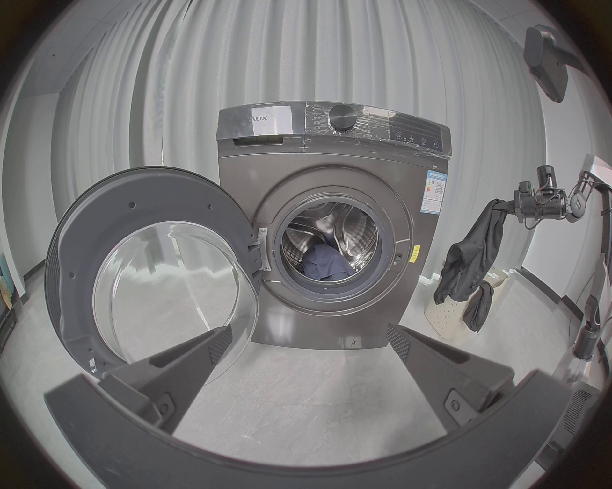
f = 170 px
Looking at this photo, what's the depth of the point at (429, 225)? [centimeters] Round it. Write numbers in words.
thirty-nine centimetres

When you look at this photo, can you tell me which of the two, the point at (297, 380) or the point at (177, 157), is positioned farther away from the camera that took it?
the point at (177, 157)

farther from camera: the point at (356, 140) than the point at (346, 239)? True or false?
false

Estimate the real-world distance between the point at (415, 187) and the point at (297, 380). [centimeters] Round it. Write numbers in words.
seventy-three centimetres

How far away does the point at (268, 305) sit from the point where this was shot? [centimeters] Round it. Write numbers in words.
fifty-three centimetres

